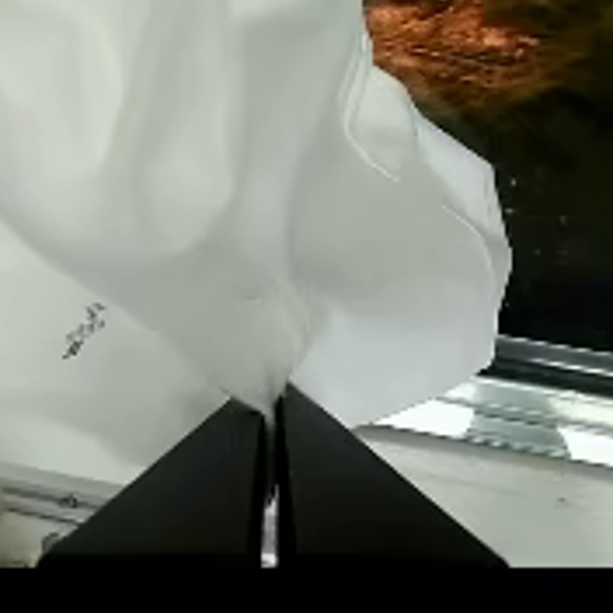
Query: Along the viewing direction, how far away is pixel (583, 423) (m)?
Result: ~0.424 m
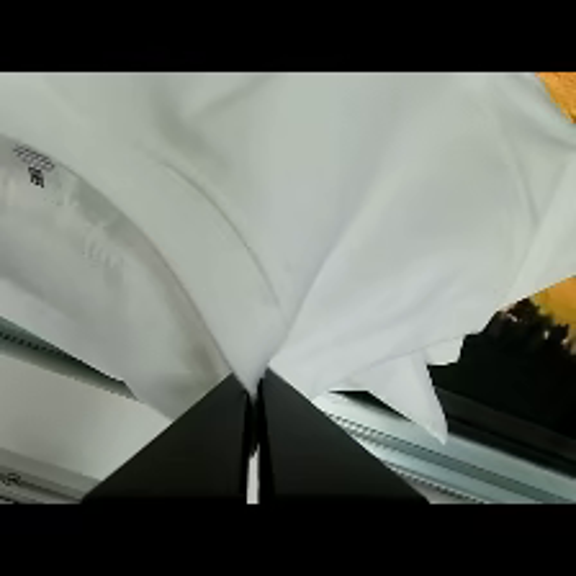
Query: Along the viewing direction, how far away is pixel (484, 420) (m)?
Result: ~0.360 m
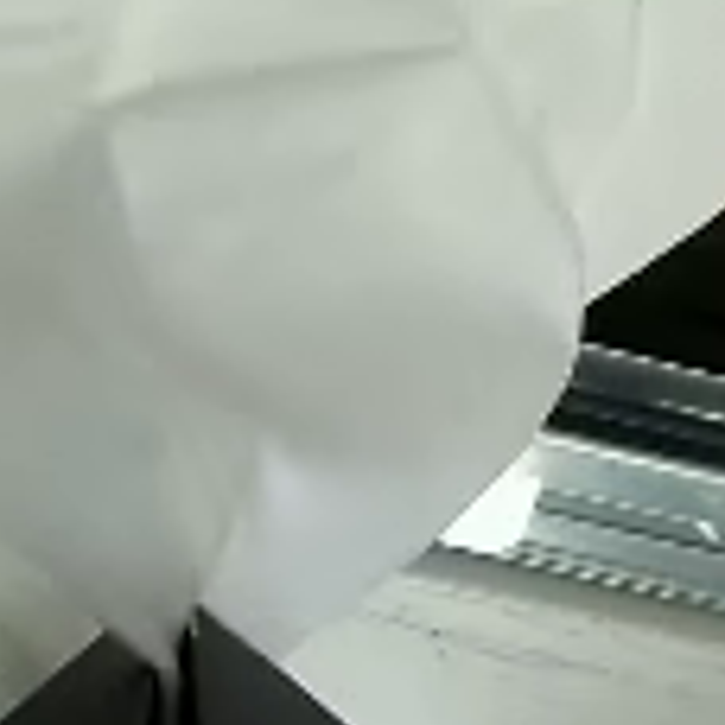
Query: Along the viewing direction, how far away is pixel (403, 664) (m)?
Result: ~0.393 m
